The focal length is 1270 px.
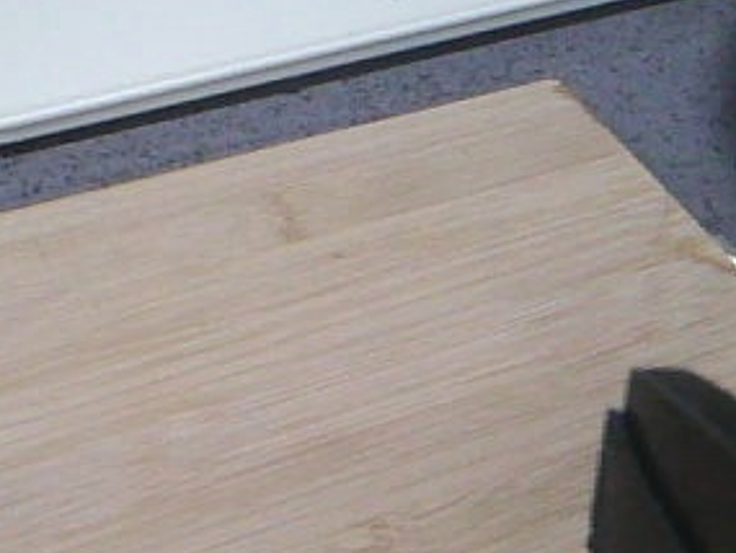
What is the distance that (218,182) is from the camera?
0.321 m

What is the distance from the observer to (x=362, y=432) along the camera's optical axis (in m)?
0.276

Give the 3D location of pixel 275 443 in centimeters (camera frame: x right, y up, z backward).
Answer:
(-2.0, -3.5, -27.0)

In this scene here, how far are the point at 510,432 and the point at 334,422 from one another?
3.7 cm

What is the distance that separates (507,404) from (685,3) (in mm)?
201

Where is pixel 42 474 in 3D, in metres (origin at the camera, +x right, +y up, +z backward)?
(-0.066, -0.040, -0.258)

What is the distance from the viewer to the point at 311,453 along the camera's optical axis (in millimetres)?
270

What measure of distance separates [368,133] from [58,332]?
0.104 meters

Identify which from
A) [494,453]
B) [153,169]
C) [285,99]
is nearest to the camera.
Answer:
[494,453]

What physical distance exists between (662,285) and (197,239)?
112 millimetres

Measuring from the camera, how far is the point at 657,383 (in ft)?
0.380

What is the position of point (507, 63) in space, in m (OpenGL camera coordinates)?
(0.043, 0.066, -0.397)

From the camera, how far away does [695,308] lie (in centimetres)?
31.2

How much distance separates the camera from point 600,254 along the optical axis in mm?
322

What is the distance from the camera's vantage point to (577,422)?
0.936 ft

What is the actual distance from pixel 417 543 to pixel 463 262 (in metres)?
0.079

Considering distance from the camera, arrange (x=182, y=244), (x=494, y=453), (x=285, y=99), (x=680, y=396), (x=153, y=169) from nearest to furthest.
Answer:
(x=680, y=396), (x=494, y=453), (x=182, y=244), (x=153, y=169), (x=285, y=99)

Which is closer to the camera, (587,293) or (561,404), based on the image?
(561,404)

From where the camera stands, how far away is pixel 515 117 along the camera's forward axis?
0.354 meters

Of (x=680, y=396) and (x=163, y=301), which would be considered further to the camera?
(x=163, y=301)

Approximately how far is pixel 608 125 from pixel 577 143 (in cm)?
3.6

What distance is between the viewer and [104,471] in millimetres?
260

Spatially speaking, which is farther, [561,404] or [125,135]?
[125,135]
